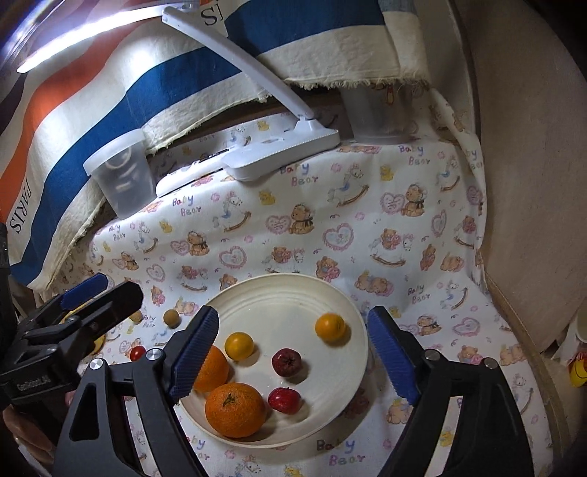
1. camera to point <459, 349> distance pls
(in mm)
It's 164 mm away.
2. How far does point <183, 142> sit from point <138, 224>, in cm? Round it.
I'd say 15 cm.
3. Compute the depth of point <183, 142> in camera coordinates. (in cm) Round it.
I'd estimate 31 cm.
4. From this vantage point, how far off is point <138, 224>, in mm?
Maybe 247 mm.
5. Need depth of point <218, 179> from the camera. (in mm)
Depth: 248 mm.
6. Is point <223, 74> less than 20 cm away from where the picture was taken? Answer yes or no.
No
